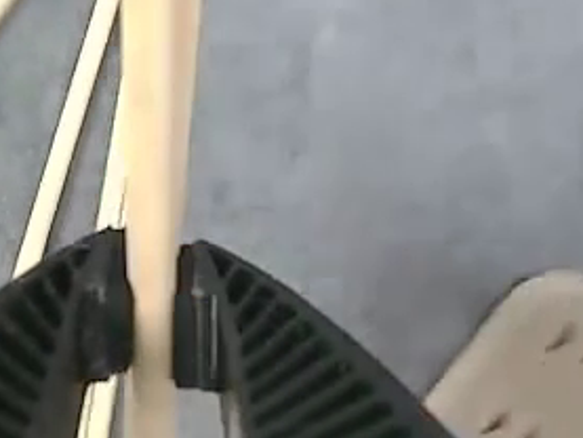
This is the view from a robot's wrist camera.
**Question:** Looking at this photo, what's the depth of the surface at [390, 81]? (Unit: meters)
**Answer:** Estimated at 0.281 meters.

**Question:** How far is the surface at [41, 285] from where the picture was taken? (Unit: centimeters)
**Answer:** The surface at [41, 285] sits about 11.7 centimeters away.

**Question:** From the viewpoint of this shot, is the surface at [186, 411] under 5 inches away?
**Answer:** no

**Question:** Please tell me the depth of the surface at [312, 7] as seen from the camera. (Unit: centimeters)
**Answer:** 27.5 centimeters.

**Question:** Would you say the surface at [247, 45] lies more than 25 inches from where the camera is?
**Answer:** no

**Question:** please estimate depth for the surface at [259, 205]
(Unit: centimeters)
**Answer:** 27.2 centimeters or so.

